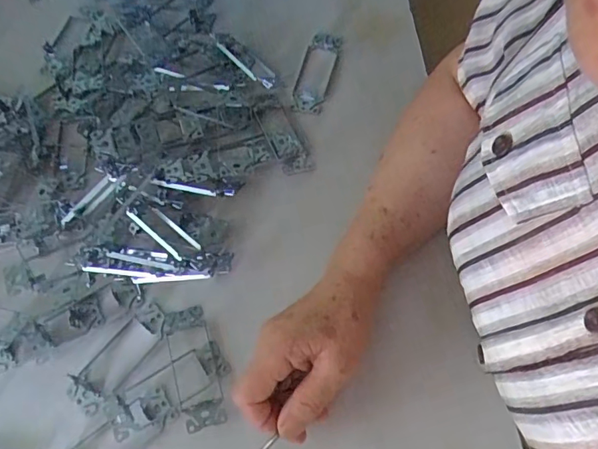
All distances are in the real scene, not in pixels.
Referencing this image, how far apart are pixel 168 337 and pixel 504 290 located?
0.29m

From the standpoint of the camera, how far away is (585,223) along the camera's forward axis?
0.821 feet

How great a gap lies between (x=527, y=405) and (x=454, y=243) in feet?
0.35

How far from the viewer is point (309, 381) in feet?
1.17

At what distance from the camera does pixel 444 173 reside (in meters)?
0.41

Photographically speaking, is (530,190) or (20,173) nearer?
(530,190)

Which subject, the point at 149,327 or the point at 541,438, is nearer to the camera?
the point at 541,438

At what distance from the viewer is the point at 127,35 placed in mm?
600

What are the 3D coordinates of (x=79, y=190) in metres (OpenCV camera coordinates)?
(-0.228, -0.035, 0.505)

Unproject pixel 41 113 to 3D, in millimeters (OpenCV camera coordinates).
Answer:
(-288, -125, 544)

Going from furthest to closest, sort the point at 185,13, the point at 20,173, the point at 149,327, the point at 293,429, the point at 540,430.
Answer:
1. the point at 185,13
2. the point at 20,173
3. the point at 149,327
4. the point at 293,429
5. the point at 540,430

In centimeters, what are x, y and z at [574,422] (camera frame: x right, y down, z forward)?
(14.1, 10.2, 24.9)

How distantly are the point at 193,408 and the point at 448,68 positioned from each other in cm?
36.2

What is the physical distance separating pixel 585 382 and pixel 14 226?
0.49 metres

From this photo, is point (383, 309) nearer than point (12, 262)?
Yes

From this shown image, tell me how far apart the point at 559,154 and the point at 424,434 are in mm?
261

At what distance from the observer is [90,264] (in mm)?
436

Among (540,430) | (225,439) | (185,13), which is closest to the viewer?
(540,430)

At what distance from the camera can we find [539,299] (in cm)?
27.3

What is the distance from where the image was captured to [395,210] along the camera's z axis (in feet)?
1.35

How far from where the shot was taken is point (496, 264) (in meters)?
0.29

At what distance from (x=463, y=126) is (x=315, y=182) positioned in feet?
0.50

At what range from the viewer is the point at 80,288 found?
1.456 ft
